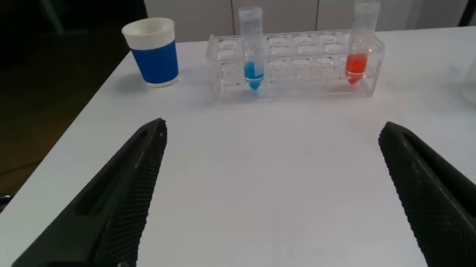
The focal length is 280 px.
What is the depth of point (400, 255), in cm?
23.0
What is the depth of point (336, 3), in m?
1.209
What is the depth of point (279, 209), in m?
0.270
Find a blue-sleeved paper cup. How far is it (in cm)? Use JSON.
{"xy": [153, 55], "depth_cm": 42.0}
